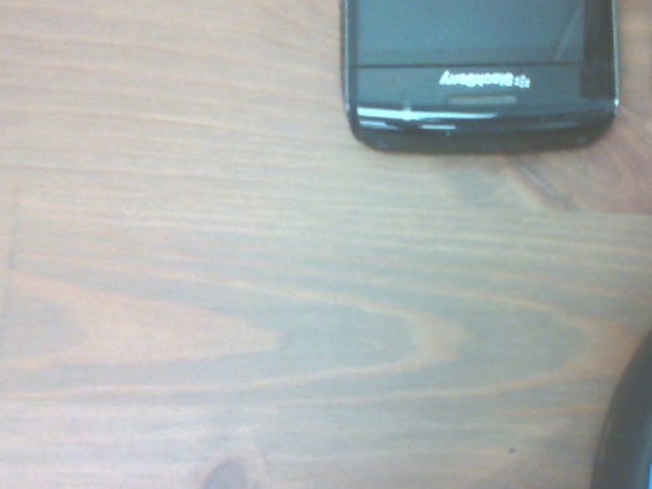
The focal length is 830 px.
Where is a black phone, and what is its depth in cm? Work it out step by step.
Location: (470, 55)
Edges: (343, 56), (615, 56)
Size in pixels = 615 − 343 = 272 px
True size ≈ 5.8 cm
Distance from the camera = focal length × true size / size in pixels = 830 × 5.8 / 272 = 17.7 cm
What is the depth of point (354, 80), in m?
0.174
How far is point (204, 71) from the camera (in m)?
0.188
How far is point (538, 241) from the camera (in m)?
0.184
